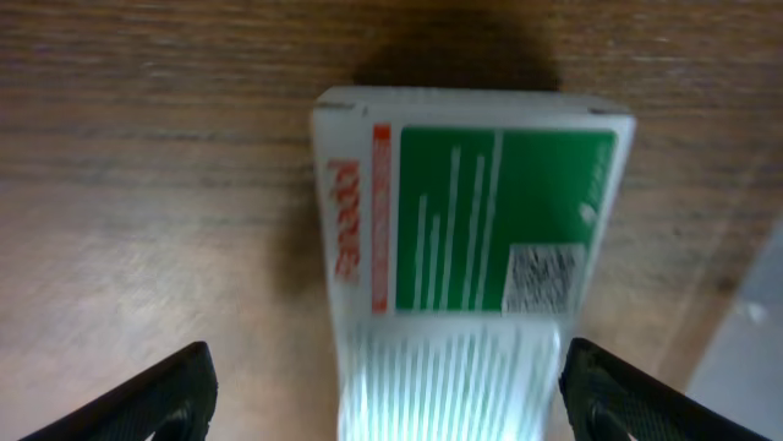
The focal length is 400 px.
I need the offset from my fingertips to the green label along my own left/right, up/down and forward/back axes. Measure in centimetres.
Answer:
Move 1.9 cm to the right, 4.9 cm up and 1.0 cm back.
